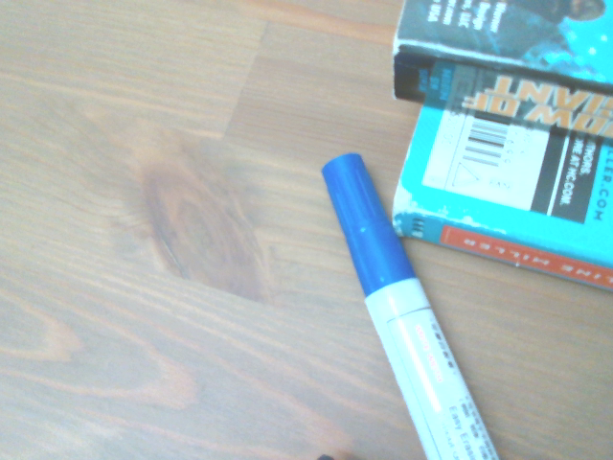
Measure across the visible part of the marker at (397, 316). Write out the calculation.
Physical span ≈ 1.6 cm
Endpoints: (376, 326), (428, 303)
Apparent span = sqrt((428 - 376)^2 + (326 - 303)^2) = 57 px
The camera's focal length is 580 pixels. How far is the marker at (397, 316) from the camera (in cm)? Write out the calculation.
Distance = focal length * physical span / apparent span = 580 * 1.6 / 57 = 16.3 cm
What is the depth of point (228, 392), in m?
0.175
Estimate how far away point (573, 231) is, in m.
0.151
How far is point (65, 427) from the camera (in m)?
0.178
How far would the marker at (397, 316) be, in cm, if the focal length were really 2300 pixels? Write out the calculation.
Distance = focal length * physical span / apparent span = 2300 * 1.6 / 57 = 64.6 cm
